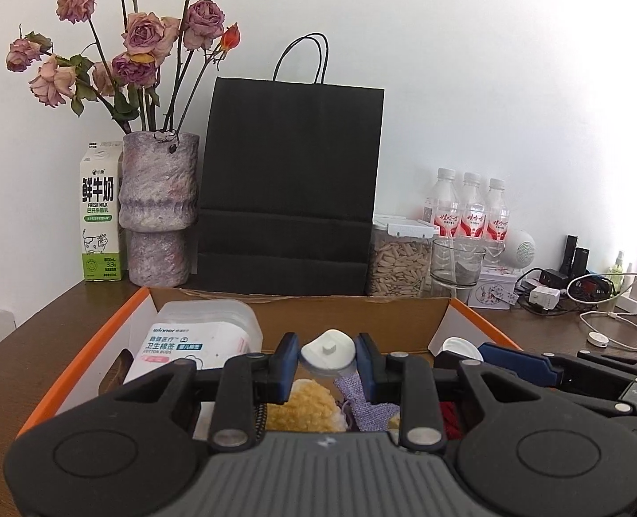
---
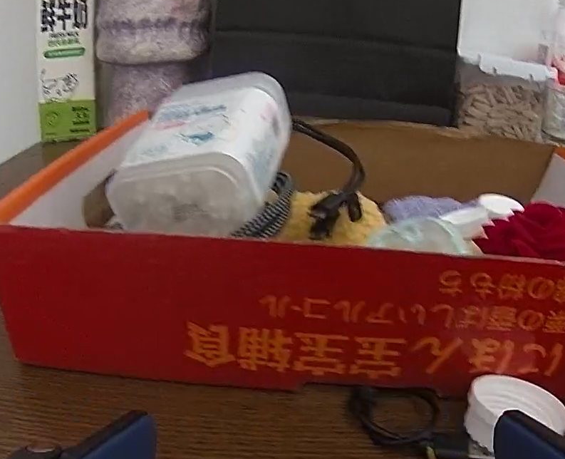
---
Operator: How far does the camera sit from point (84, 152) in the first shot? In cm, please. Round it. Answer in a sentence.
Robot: The camera is 50 centimetres from point (84, 152) in the first shot.
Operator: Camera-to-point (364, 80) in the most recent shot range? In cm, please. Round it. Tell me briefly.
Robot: Roughly 53 centimetres.
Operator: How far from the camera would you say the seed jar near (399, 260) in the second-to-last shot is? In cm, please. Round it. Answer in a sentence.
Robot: The depth is 50 centimetres.
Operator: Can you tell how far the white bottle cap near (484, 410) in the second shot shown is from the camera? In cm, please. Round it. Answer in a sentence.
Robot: That's 17 centimetres.
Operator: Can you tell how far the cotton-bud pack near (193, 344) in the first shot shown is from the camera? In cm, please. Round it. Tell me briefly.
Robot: Close to 15 centimetres.
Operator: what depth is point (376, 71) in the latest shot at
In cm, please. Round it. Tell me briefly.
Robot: Depth: 53 centimetres.
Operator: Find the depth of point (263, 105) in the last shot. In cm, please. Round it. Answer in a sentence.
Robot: I'd say 24 centimetres.
